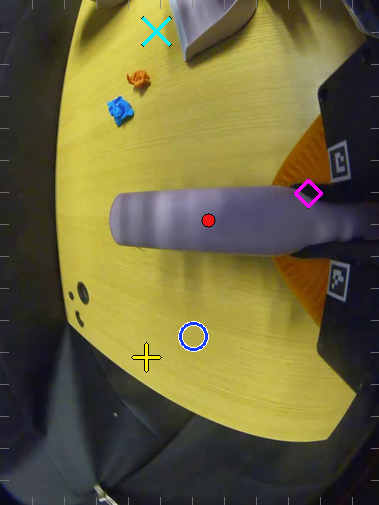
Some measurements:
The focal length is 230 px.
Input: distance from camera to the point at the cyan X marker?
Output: It's roughly 0.232 m from the lens.
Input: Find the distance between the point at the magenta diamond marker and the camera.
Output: That's 0.098 m.
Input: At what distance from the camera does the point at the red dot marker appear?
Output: Approximately 0.116 m.
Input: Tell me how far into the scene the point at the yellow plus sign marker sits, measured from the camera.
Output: Around 0.371 m.
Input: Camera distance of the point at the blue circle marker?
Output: I'd estimate 0.300 m.
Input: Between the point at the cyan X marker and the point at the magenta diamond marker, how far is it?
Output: About 0.375 m.
